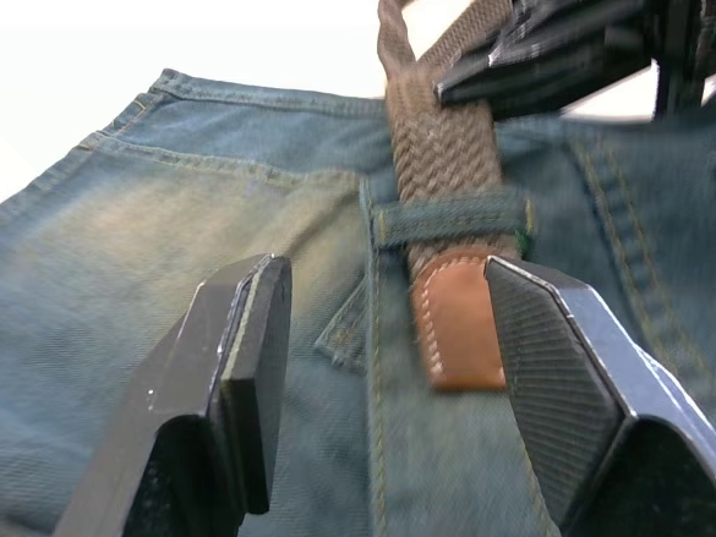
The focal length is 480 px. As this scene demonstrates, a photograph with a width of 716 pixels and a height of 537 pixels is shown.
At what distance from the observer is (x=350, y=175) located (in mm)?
211

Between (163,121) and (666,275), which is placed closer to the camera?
(666,275)

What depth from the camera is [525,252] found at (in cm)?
16.6

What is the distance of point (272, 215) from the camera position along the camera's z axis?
0.201 metres

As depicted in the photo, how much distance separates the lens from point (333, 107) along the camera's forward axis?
252 millimetres

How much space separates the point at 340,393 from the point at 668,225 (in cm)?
12.9

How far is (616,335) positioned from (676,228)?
0.130 meters

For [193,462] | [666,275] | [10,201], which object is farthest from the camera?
[10,201]

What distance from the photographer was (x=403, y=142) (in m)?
0.172

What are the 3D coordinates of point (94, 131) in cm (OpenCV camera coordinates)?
(-15.0, -7.8, 26.9)

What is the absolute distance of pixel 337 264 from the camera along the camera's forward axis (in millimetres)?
176

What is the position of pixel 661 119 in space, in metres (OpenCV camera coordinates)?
(0.122, -0.060, 0.193)

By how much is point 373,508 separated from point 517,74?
0.460 feet

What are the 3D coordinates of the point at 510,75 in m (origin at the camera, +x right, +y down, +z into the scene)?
(0.051, -0.065, 0.161)

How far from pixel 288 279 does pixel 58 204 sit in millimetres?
193

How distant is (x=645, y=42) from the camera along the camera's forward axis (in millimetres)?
161

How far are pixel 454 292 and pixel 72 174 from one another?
206 mm

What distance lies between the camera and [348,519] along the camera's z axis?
118 millimetres

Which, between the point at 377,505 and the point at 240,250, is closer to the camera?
the point at 377,505

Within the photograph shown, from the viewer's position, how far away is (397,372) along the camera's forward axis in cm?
14.3

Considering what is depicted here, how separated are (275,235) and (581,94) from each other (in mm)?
124

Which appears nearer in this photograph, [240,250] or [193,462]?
[193,462]

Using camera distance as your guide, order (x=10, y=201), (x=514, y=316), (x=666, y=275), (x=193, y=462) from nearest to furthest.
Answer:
1. (x=193, y=462)
2. (x=514, y=316)
3. (x=666, y=275)
4. (x=10, y=201)
